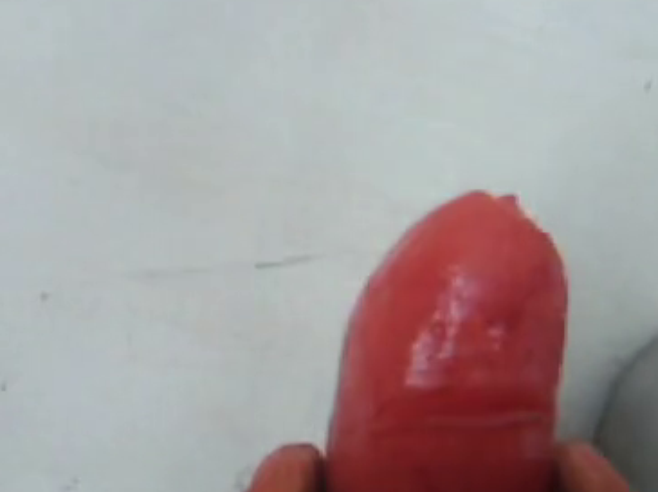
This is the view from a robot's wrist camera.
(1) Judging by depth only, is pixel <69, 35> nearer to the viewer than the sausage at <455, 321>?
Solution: no
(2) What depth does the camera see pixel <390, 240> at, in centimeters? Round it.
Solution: approx. 20 centimeters
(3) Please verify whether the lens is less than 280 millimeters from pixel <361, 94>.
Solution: yes
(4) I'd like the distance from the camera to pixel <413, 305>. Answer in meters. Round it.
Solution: approx. 0.10 meters
